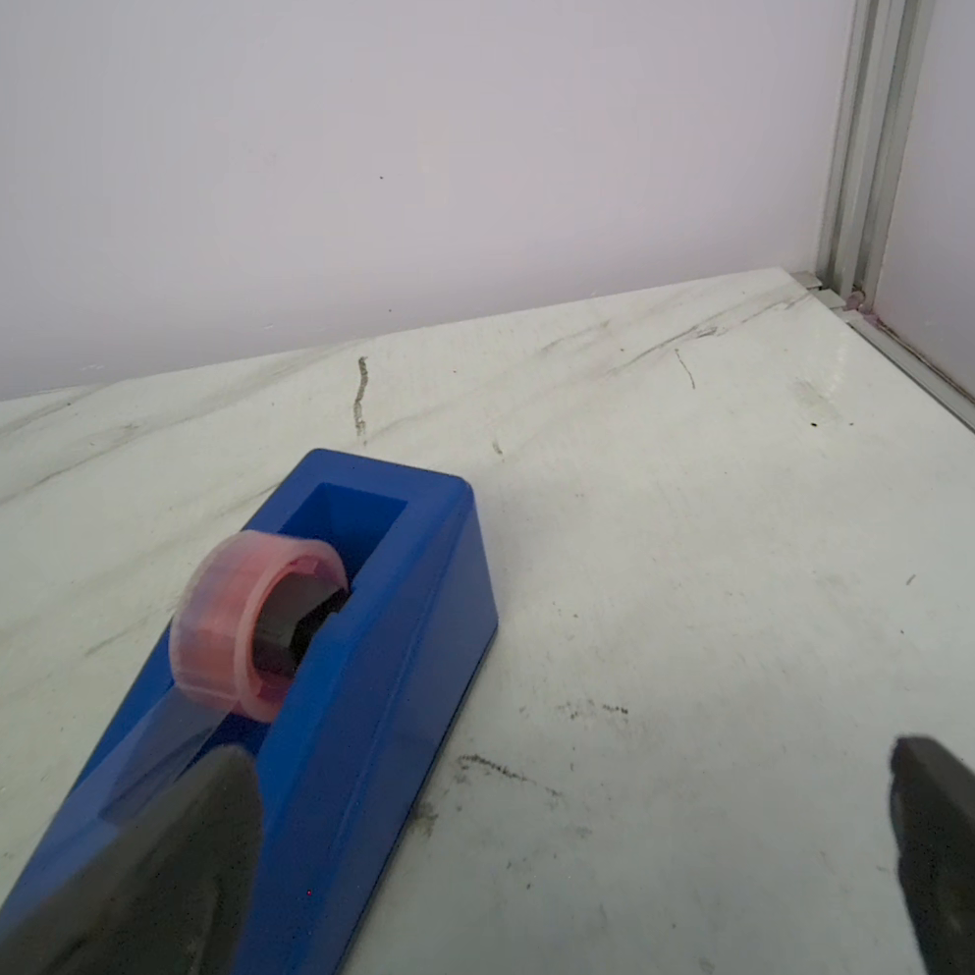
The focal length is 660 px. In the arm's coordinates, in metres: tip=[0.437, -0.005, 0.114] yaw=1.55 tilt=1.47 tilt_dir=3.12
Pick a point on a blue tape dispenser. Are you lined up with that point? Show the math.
Blue tape dispenser: at (347, 694)
Where the gripper would land if lowered straight down: below the image
Gap right in the image ~ -0.050 m
Gap up in the image ~ 0.042 m
Image right, in the arm's axes = (cos(yaw), sin(yaw)) = (cos(1.55), sin(1.55)) = (0.021, 1.000)
Image up, in the arm's axes = (-sin(yaw), cos(yaw)) = (-1.000, 0.021)
Move = gap right * image right + gap up * image up = -0.050 * (0.021, 1.000) + 0.042 * (-1.000, 0.021) = (-0.043, -0.049) m
Goal = tip + move = (0.437, -0.005) + (-0.043, -0.049) = (0.394, -0.054) m
Length of the move = sqrt((-0.043)**2 + (-0.049)**2) = 0.065 m
Lined up (within 0.02 m)? 0.065 >= 0.02, so no
